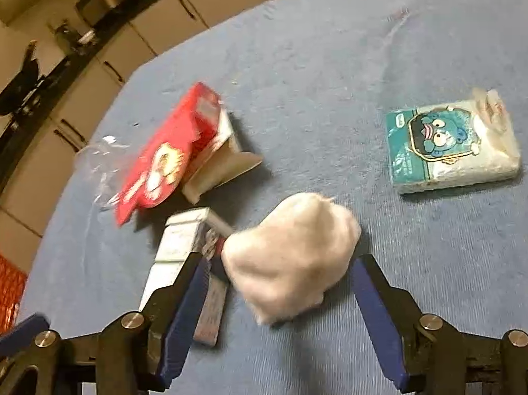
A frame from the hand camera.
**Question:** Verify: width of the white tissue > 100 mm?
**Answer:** no

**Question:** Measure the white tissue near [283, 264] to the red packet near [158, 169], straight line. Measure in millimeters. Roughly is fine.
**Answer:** 117 mm

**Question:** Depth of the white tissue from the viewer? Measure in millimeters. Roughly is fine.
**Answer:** 136 mm

